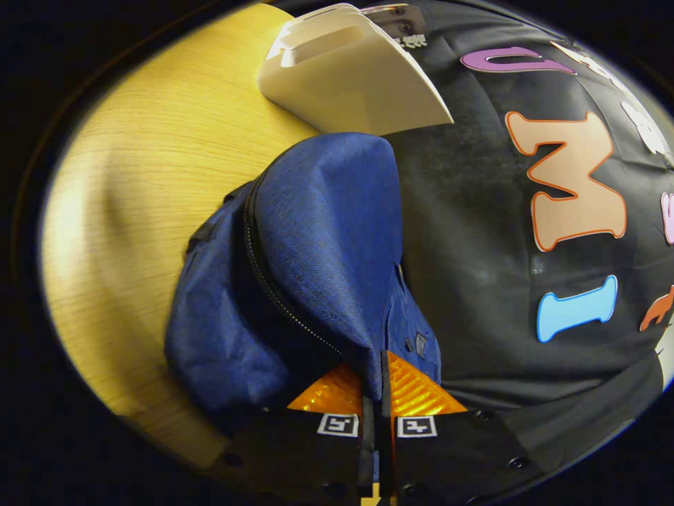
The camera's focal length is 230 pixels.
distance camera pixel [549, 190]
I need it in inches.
11.7 in.

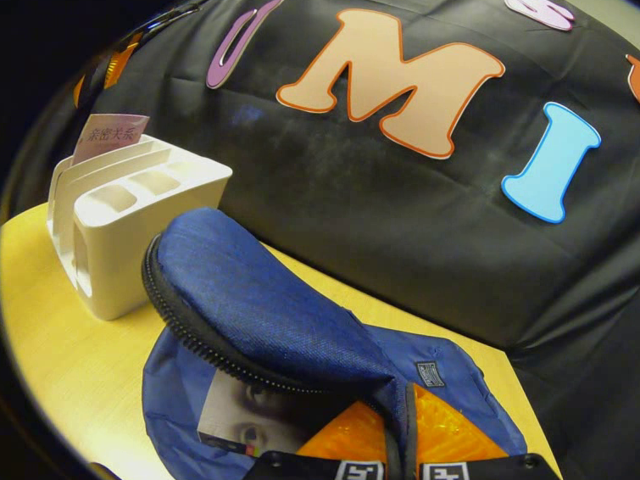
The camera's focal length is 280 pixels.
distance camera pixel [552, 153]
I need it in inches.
14.5 in.

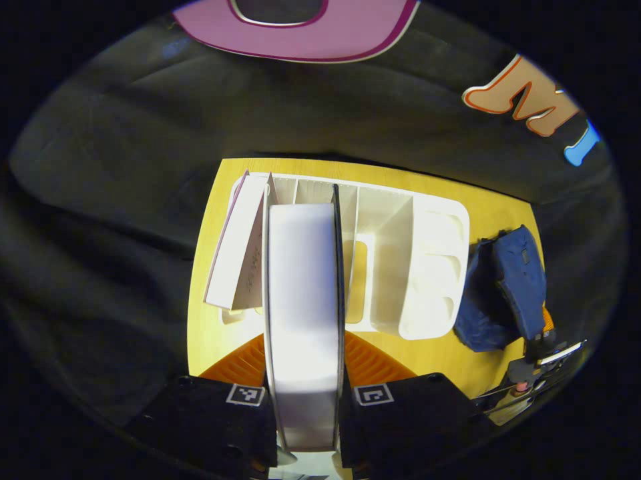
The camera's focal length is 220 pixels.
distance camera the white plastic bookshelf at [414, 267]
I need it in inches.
11.0 in.

